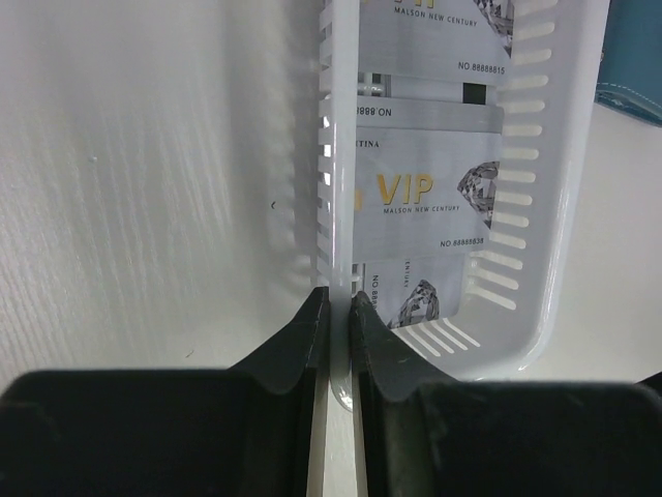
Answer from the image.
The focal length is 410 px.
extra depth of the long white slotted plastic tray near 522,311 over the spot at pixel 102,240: 4 centimeters.
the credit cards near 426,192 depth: 17 centimeters.
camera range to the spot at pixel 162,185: 14 centimeters.
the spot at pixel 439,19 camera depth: 15 centimeters.
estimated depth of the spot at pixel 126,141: 13 centimeters.
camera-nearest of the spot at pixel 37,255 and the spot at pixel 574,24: The spot at pixel 37,255.
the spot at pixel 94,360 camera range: 15 centimeters.
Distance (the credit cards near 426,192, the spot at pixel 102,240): 13 centimeters.
